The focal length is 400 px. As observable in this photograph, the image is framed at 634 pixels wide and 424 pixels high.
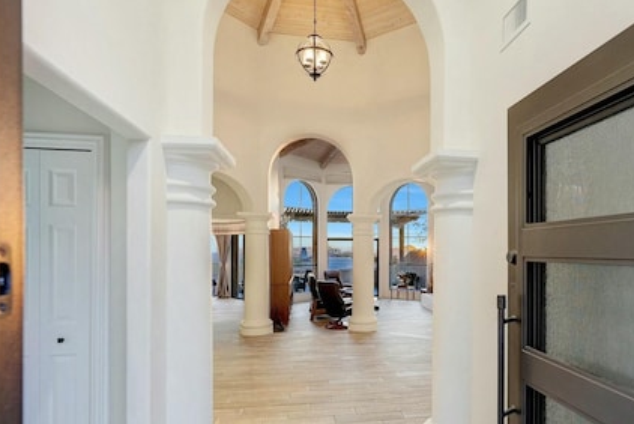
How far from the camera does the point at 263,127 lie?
785 cm

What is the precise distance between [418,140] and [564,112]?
6088mm

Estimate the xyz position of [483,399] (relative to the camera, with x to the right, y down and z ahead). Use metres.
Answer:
(1.06, 1.20, 2.34)

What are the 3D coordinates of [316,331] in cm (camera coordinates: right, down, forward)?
(3, 233, 764)

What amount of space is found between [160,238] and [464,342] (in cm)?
205

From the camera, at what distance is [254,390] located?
4447 mm

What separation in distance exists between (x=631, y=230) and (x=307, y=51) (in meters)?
6.14

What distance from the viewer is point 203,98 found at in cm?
271

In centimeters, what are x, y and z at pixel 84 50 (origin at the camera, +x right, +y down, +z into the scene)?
(-89, -62, 178)

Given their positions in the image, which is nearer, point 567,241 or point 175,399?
point 567,241

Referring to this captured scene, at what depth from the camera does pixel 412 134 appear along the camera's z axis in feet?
23.9

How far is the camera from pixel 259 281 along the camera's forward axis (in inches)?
300

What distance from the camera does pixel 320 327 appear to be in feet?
26.6

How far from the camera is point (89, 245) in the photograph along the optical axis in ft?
8.93

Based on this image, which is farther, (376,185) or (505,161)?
(376,185)

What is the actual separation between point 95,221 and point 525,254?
2.50 meters

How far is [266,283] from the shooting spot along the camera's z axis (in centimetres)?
773

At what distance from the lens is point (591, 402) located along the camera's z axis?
1068 mm

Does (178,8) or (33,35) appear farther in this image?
(178,8)

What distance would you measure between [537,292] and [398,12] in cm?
697

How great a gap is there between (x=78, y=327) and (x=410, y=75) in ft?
21.4

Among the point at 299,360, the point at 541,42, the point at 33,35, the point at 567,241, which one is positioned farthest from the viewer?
the point at 299,360

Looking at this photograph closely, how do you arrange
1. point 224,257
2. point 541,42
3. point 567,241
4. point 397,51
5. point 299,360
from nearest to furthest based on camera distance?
point 567,241 → point 541,42 → point 299,360 → point 397,51 → point 224,257
